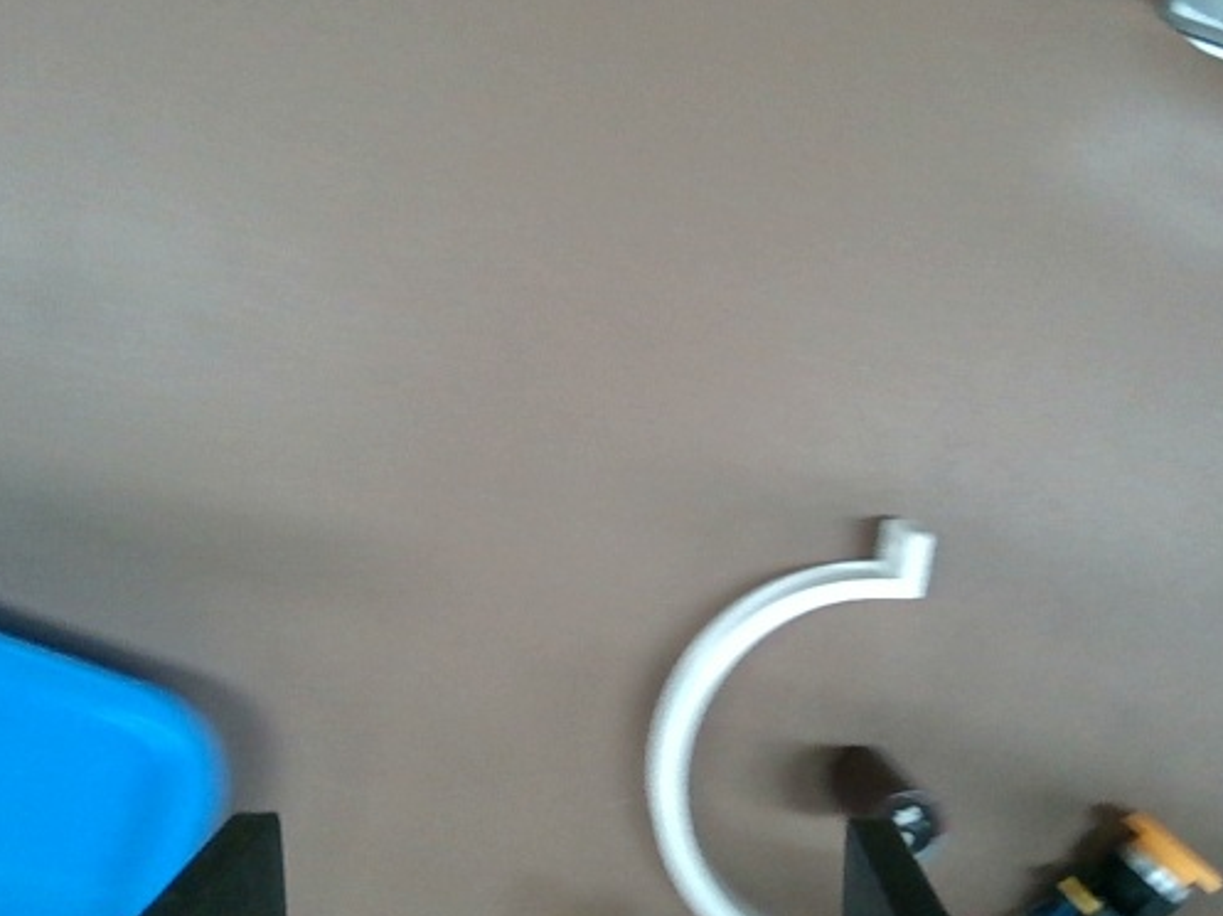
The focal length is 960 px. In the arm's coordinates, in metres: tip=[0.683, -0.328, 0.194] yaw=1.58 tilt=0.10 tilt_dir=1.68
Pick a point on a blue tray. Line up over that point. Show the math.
Blue tray: at (20, 791)
Spot straight below the gripper: (543, 630)
Gap right in the image ~ -0.197 m
Gap up in the image ~ -0.054 m
Image right, in the arm's axes = (cos(yaw), sin(yaw)) = (cos(1.58), sin(1.58)) = (-0.009, 1.000)
Image up, in the arm's axes = (-sin(yaw), cos(yaw)) = (-1.000, -0.009)
Move = gap right * image right + gap up * image up = -0.197 * (-0.009, 1.000) + (-0.054) * (-1.000, -0.009) = (0.056, -0.197) m
New position = tip + move = (0.683, -0.328) + (0.056, -0.197) = (0.739, -0.525) m
Length of the move = sqrt(0.056**2 + (-0.197)**2) = 0.205 m
Already lined up (within 0.02 m)? 0.205 >= 0.02, so no
